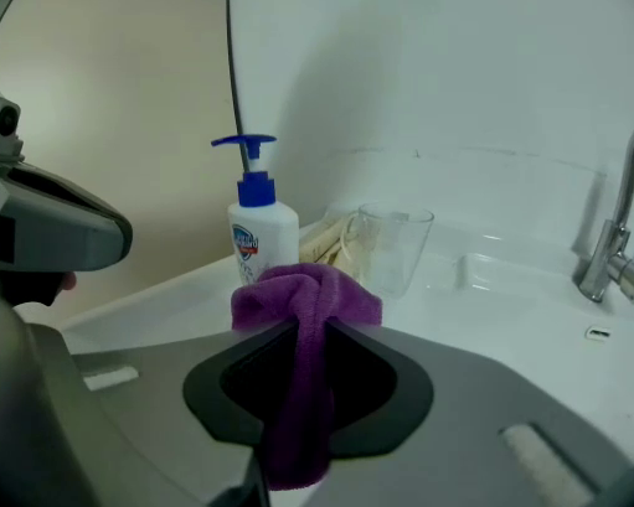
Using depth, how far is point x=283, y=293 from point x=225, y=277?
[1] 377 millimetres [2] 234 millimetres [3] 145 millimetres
3
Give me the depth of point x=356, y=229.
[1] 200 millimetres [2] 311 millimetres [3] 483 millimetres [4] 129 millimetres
2
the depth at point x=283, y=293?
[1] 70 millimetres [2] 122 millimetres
2
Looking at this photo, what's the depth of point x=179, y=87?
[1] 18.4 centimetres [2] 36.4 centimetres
2
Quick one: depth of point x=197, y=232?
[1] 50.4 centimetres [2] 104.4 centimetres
1
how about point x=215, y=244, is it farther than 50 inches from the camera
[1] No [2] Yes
1
